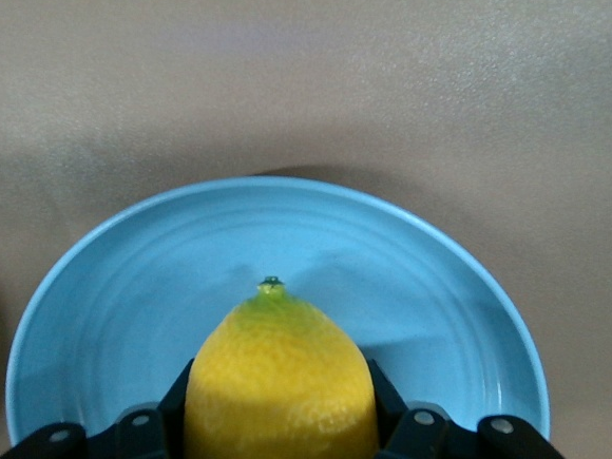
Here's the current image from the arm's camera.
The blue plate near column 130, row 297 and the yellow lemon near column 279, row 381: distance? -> 8.1 centimeters
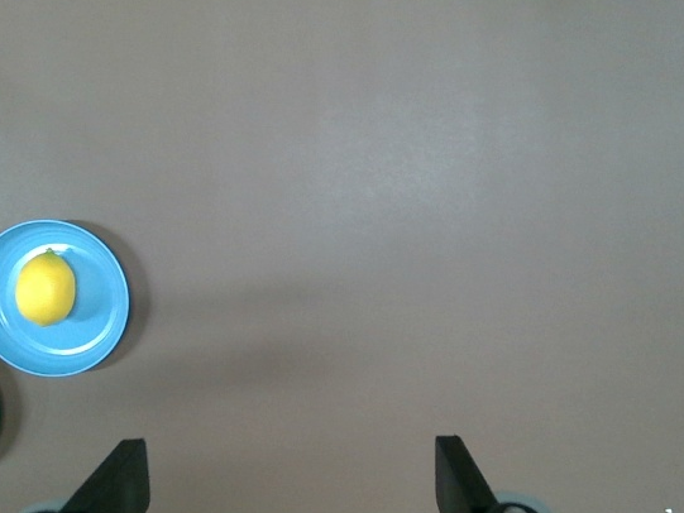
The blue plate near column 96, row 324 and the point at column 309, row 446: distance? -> 31.9 centimeters
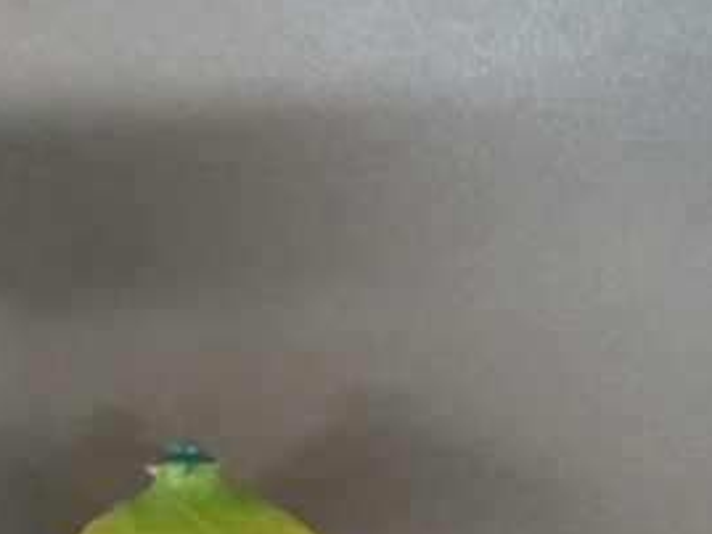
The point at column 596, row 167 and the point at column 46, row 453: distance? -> 9.3 centimeters
